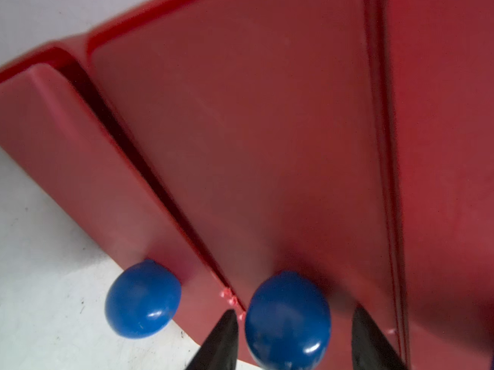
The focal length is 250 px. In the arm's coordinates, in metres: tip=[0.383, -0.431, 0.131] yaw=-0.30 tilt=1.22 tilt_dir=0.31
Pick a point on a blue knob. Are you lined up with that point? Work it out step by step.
Blue knob: pixel (145, 291)
Going straight down, the gripper lands at: (284, 317)
Gap right in the picture ≈ -0.012 m
Gap up in the picture ≈ 0.006 m
Picture right, in the arm's axes = (cos(yaw), sin(yaw)) = (cos(-0.30), sin(-0.30)) = (0.955, -0.296)
Picture up, in the arm's axes = (-sin(yaw), cos(yaw)) = (0.296, 0.955)
Move = gap right × picture right + gap up × picture up = -0.012 × (0.955, -0.296) + 0.006 × (0.296, 0.955) = (-0.010, 0.009) m
Goal = tip + move = (0.383, -0.431) + (-0.010, 0.009) = (0.373, -0.422) m
Length of the move = √((-0.010)² + 0.009²) = 0.013 m
Lined up (within 0.02 m)? 0.013 < 0.02, so yes
